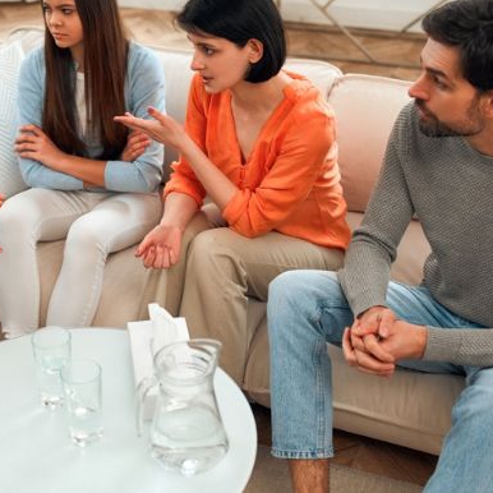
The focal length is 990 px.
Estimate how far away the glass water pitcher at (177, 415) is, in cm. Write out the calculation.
Endpoints: (177, 341), (189, 475)
Real size ≈ 20.9 cm
Size in pixels = √((189 - 177)² + (475 - 341)²) = 135 px
Distance = focal length × real size / size in pixels = 990 × 20.9 / 135 = 153.3 cm
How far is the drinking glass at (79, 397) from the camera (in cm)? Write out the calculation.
Endpoints: (81, 359), (83, 446)
Real size ≈ 14.3 cm
Size in pixels = √((83 - 81)² + (446 - 359)²) = 87 px
Distance = focal length × real size / size in pixels = 990 × 14.3 / 87 = 162.7 cm
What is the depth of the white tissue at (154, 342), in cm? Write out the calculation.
Endpoints: (185, 320), (132, 374)
Real size ≈ 13.6 cm
Size in pixels = √((185 - 132)² + (374 - 320)²) = 76 px
Distance = focal length × real size / size in pixels = 990 × 13.6 / 76 = 177.2 cm
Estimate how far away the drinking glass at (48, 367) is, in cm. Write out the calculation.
Endpoints: (49, 326), (56, 407)
Real size ≈ 13.7 cm
Size in pixels = √((56 - 49)² + (407 - 326)²) = 81 px
Distance = focal length × real size / size in pixels = 990 × 13.7 / 81 = 167.4 cm
